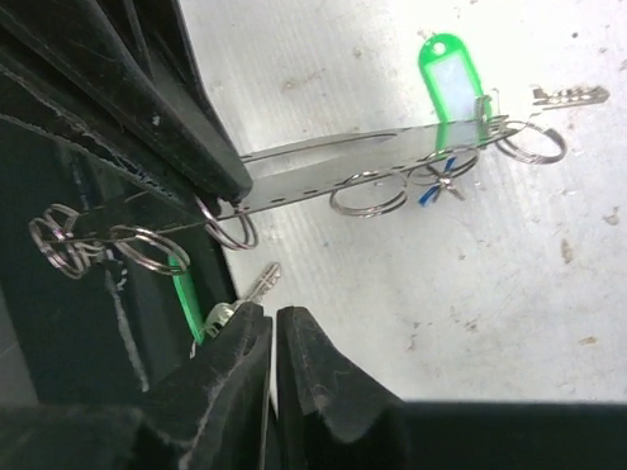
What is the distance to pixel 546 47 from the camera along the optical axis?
0.820 ft

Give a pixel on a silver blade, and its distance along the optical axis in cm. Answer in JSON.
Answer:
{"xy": [570, 96], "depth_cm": 25.0}

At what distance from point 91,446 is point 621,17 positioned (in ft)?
0.910

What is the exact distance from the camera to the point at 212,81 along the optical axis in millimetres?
278

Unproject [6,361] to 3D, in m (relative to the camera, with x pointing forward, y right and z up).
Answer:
(0.311, -0.180, -0.074)

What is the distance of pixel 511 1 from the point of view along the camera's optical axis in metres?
0.251

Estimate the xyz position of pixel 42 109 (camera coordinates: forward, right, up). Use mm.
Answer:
(105, -53, 25)

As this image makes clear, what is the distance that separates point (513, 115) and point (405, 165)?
0.171ft

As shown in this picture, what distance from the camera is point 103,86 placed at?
0.105m

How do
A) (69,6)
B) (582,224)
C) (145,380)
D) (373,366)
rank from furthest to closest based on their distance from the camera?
(145,380) > (373,366) > (582,224) > (69,6)

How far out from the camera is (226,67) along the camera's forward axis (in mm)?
276

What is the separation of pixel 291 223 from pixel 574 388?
15.3 centimetres

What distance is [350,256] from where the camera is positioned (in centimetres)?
27.2

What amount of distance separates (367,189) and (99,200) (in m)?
0.144

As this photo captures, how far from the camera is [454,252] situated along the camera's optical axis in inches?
10.38

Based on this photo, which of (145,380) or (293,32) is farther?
(145,380)

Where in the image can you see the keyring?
[369,196]

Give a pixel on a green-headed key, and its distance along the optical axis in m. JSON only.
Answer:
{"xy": [440, 74], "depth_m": 0.258}

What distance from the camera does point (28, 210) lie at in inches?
11.80
